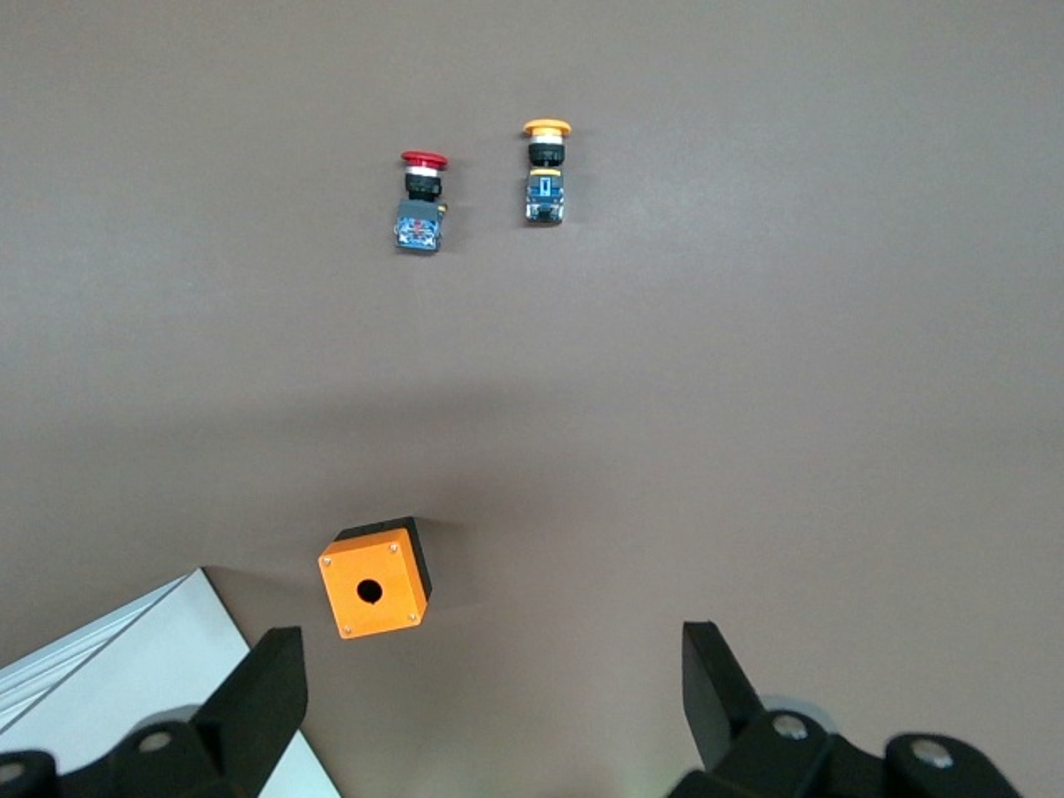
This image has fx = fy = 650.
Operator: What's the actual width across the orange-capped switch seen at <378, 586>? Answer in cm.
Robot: 8.4
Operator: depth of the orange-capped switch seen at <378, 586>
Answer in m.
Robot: 0.554
